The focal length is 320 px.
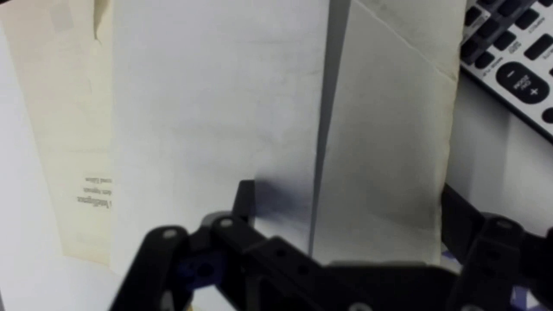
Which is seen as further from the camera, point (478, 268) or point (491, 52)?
point (491, 52)

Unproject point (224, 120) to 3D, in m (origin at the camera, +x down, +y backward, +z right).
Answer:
(-0.019, -0.169, -0.029)

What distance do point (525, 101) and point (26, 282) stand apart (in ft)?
1.791

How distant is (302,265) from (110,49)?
20.3 centimetres

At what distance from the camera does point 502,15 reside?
0.138 m

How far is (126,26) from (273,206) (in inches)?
5.43

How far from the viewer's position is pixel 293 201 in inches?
6.49

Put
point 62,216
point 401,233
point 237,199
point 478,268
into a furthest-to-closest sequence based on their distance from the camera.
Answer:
point 62,216 → point 401,233 → point 237,199 → point 478,268

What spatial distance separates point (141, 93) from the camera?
0.192 m

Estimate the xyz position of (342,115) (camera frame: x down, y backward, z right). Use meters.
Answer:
(-0.020, -0.153, 0.031)

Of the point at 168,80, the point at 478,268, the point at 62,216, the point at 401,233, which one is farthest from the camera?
the point at 62,216

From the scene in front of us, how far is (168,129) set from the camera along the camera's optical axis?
7.35 inches

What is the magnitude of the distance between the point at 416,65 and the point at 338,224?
85 millimetres

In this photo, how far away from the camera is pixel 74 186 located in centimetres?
28.5

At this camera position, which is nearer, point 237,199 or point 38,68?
point 237,199

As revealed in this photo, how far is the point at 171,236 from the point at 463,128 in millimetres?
145

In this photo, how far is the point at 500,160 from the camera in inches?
6.22

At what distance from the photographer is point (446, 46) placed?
14.0cm

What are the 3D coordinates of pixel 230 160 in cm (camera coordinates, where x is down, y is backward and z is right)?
(0.2, -17.1, -2.6)

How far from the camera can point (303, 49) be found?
0.150m

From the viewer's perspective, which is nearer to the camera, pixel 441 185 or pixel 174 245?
pixel 174 245

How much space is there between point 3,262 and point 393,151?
1.729ft

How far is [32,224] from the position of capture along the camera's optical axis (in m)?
0.356
